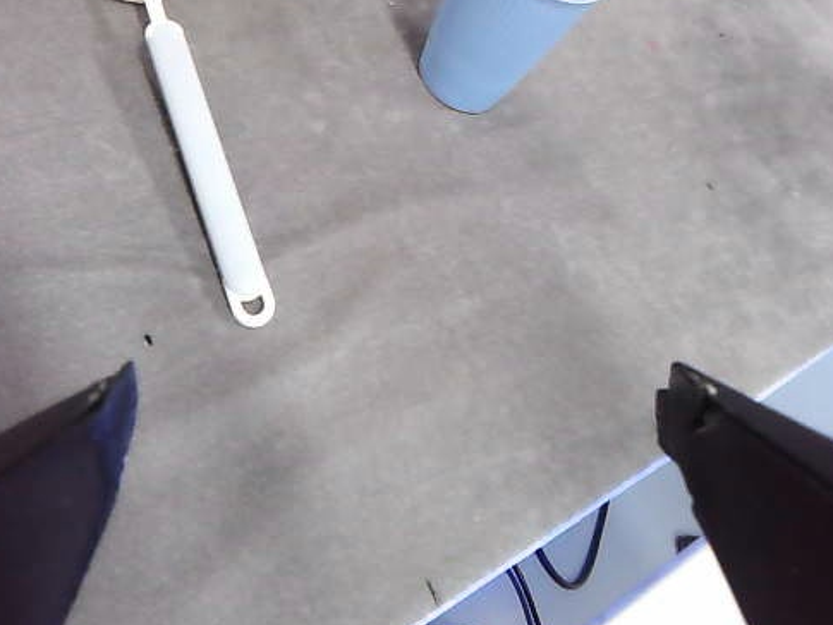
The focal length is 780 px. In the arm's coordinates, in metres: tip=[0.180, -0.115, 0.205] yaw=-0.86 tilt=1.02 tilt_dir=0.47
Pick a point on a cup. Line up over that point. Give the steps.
Cup: at (510, 2)
Spot straight below the gripper: (207, 607)
Gap right in the image ≈ 0.101 m
Gap up in the image ≈ 0.274 m
Image right, in the arm's axes = (cos(yaw), sin(yaw)) = (cos(-0.86), sin(-0.86)) = (0.652, -0.758)
Image up, in the arm's axes = (-sin(yaw), cos(yaw)) = (0.758, 0.652)
Move = gap right · image right + gap up · image up = 0.101 · (0.652, -0.758) + 0.274 · (0.758, 0.652) = (0.274, 0.102) m
Goal = tip + move = (0.180, -0.115) + (0.274, 0.102) = (0.454, -0.013) m
Distance to move = √(0.274² + 0.102²) = 0.292 m
Lined up already (within 0.02 m)? 0.292 ≥ 0.02, so no
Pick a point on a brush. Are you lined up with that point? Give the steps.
Brush: at (193, 131)
Spot straight below the gripper: (207, 607)
Gap right in the image ≈ -0.039 m
Gap up in the image ≈ 0.200 m
Image right, in the arm's axes = (cos(yaw), sin(yaw)) = (cos(-0.86), sin(-0.86)) = (0.652, -0.758)
Image up, in the arm's axes = (-sin(yaw), cos(yaw)) = (0.758, 0.652)
Move = gap right · image right + gap up · image up = -0.039 · (0.652, -0.758) + 0.200 · (0.758, 0.652) = (0.126, 0.160) m
Goal = tip + move = (0.180, -0.115) + (0.126, 0.160) = (0.306, 0.045) m
Distance to move = √(0.126² + 0.160²) = 0.204 m
Lined up (within 0.02 m)? 0.204 ≥ 0.02, so no
